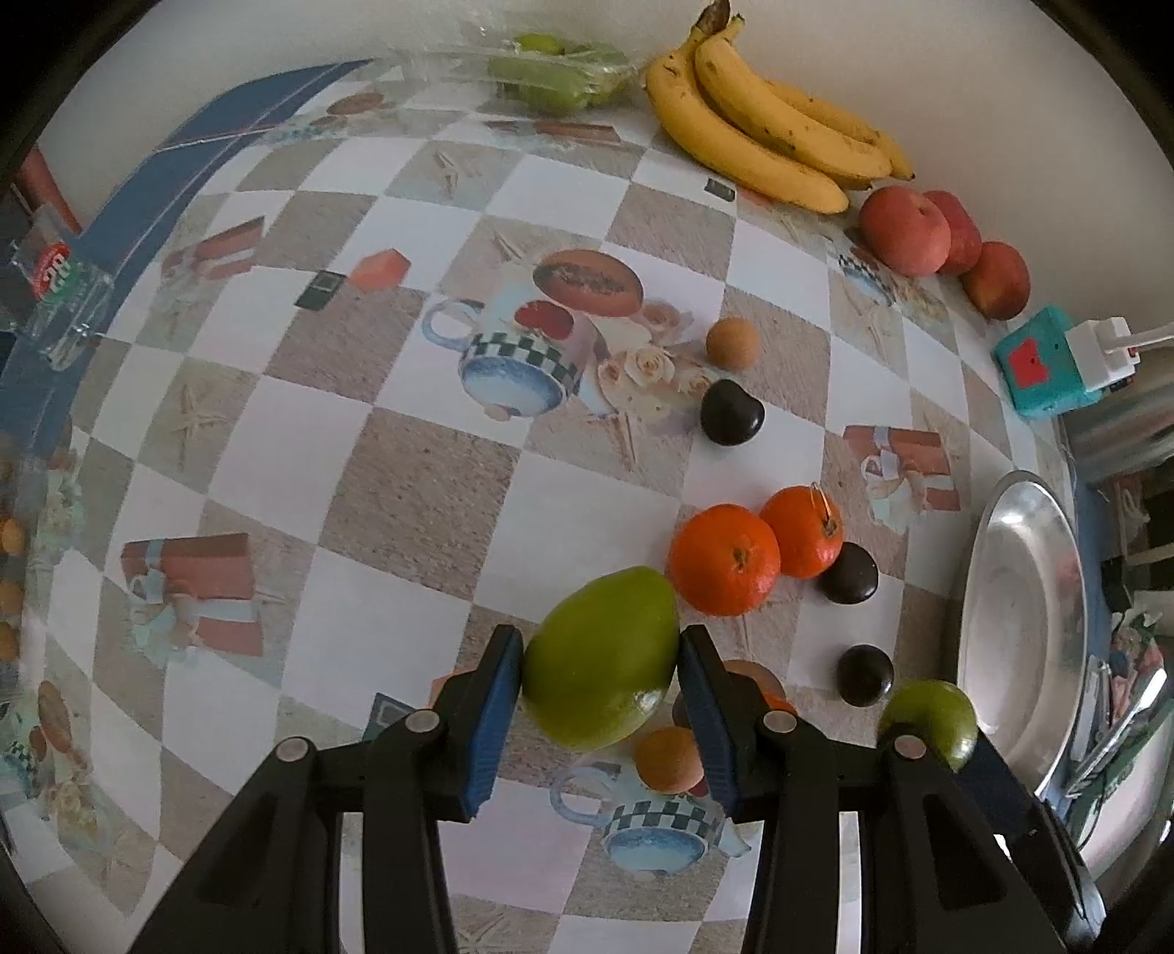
In image terms, the vertical direction the green mango at pixel (601,660) must move to reach the brown fruit at pixel (731,343) is up.
Pushing the brown fruit at pixel (731,343) to the green mango at pixel (601,660) moves it, in depth from the camera, closer
